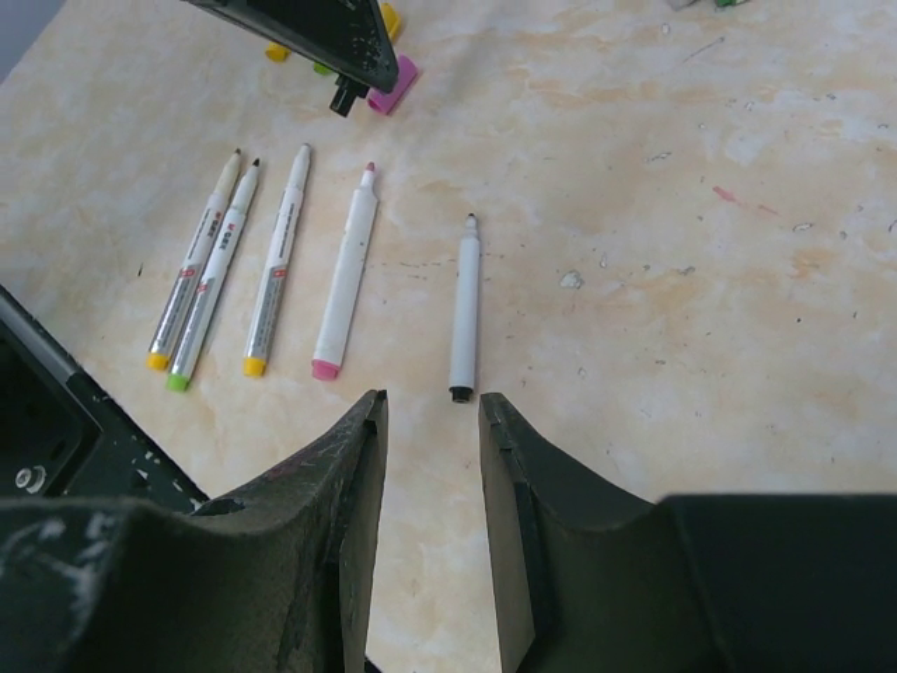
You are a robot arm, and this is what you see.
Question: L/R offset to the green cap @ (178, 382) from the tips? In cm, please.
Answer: 12.8 centimeters to the left, more or less.

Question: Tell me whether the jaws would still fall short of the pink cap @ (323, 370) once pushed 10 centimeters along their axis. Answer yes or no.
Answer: no

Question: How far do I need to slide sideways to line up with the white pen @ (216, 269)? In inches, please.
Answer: I'd say 4.6 inches to the left.

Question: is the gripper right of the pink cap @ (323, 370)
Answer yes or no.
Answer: yes

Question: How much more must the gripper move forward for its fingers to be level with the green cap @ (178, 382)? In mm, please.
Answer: 77 millimeters more.

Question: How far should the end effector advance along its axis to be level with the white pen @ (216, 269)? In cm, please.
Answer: 13.0 centimeters forward.

